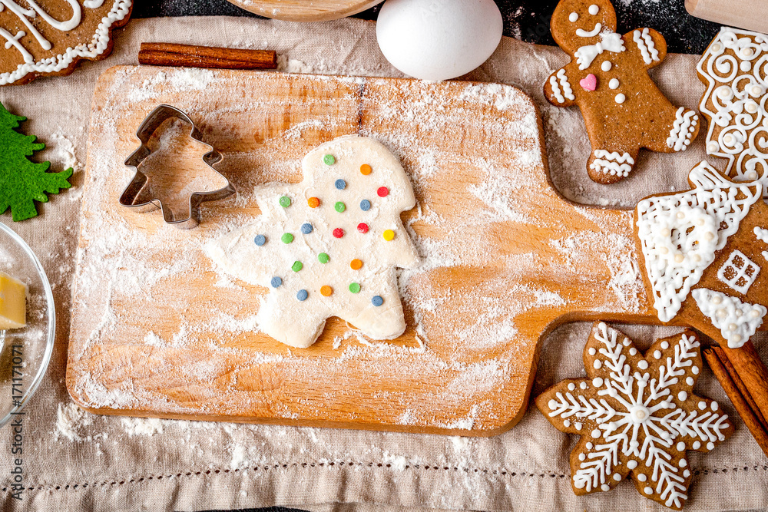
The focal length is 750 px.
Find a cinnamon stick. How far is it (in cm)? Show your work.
Pixel: (205, 57)
Endpoints: (139, 52), (276, 60)
Apparent span = sqrt((276 - 139)**2 + (60 - 52)**2) = 137 px
Physical span ~ 7.1 cm
Depth = focal length * physical span / apparent span = 750 * 7.1 / 137 = 38.9 cm
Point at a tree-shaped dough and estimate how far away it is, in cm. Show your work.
Pixel: (328, 245)
Endpoints: (273, 337), (385, 148)
Apparent span = sqrt((385 - 273)**2 + (337 - 148)**2) = 220 px
Physical span ~ 10.9 cm
Depth = focal length * physical span / apparent span = 750 * 10.9 / 220 = 37.2 cm
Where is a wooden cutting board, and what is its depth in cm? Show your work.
Pixel: (343, 374)
Endpoints: (81, 264), (633, 255)
Apparent span = sqrt((633 - 81)**2 + (264 - 255)**2) = 552 px
Physical span ~ 27.7 cm
Depth = focal length * physical span / apparent span = 750 * 27.7 / 552 = 37.6 cm
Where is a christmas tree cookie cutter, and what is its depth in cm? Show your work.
Pixel: (144, 178)
Endpoints: (153, 110), (184, 229)
Apparent span = sqrt((184 - 153)**2 + (229 - 110)**2) = 123 px
Physical span ~ 6.1 cm
Depth = focal length * physical span / apparent span = 750 * 6.1 / 123 = 37.2 cm
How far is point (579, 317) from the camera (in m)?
0.376
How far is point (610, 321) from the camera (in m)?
0.383
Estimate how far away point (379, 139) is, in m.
0.381
